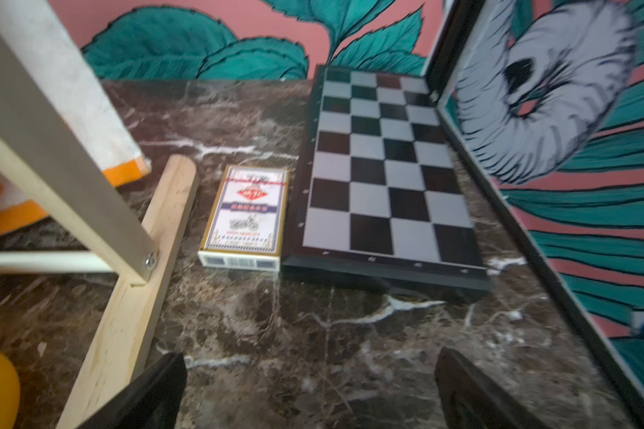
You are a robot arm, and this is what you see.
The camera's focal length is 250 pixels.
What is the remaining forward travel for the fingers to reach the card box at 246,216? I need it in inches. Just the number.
4.5
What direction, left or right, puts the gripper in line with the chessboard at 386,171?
right
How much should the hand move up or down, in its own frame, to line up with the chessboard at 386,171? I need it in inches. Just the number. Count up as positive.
1.0
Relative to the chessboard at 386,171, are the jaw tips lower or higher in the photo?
lower
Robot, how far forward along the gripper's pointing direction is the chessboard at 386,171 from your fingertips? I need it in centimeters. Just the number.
15.4
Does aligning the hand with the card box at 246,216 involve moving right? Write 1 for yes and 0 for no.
0
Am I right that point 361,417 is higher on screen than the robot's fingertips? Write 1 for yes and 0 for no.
0
